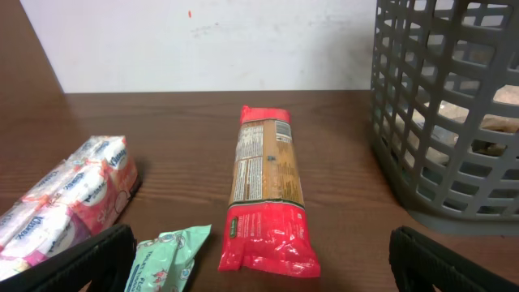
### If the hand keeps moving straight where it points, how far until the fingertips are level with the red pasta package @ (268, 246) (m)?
0.107 metres

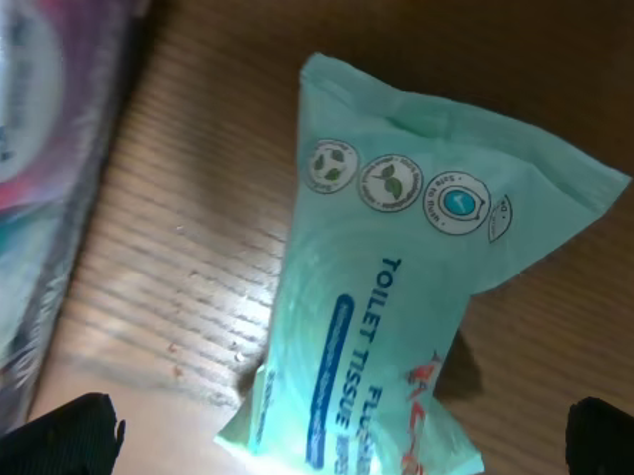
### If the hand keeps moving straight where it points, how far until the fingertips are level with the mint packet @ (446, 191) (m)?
0.030 metres

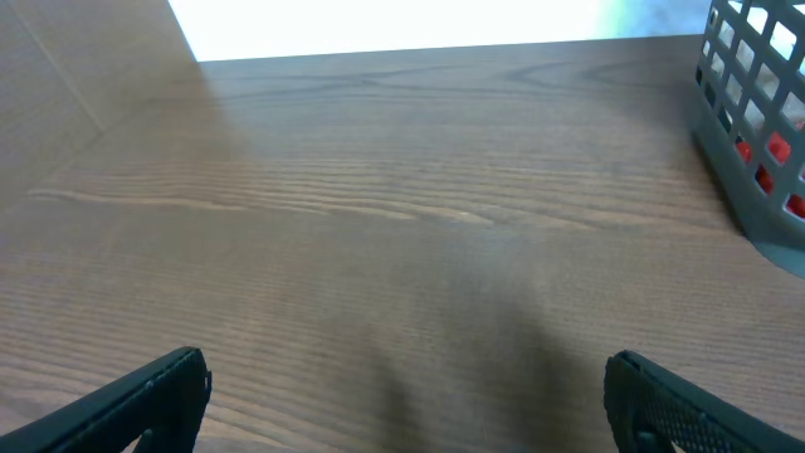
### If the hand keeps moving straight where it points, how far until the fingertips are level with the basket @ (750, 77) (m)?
0.197 metres

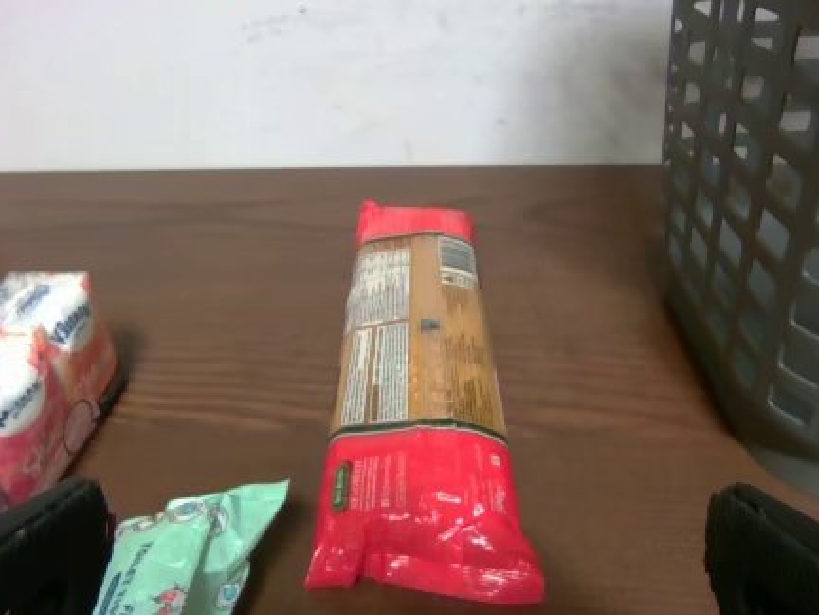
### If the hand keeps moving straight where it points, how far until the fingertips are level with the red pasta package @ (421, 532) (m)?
0.107 metres

